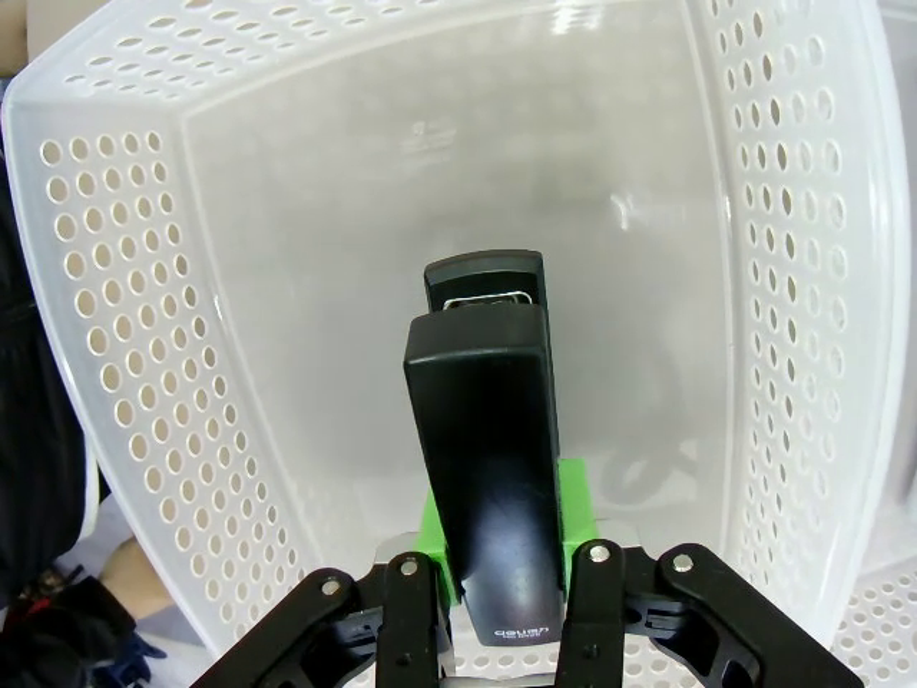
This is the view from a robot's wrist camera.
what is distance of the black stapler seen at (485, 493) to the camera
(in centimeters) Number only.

10.6

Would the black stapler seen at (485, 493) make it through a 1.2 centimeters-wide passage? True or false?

false

